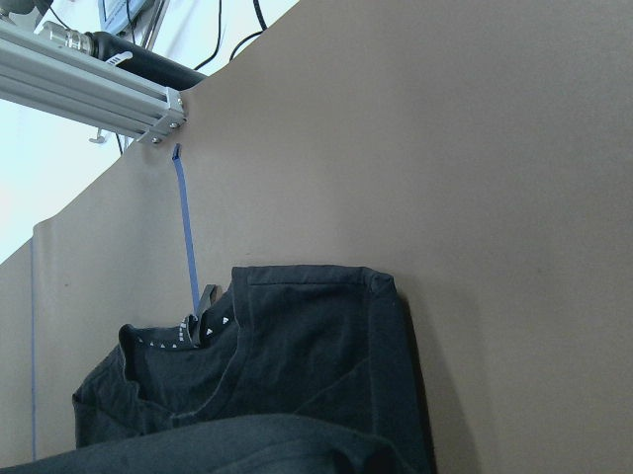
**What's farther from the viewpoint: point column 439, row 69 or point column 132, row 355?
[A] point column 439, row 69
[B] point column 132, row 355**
B

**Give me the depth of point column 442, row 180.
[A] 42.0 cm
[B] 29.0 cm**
B

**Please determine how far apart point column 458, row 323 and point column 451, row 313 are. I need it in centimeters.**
0.7 cm

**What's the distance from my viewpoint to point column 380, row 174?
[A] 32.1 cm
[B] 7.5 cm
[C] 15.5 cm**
A

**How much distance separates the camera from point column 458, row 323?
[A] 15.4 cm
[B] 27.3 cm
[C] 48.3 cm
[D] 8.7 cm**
B

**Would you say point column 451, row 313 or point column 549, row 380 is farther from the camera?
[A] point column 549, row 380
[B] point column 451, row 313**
B

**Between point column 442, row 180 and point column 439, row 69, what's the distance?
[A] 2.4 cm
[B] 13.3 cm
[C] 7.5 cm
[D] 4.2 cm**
C

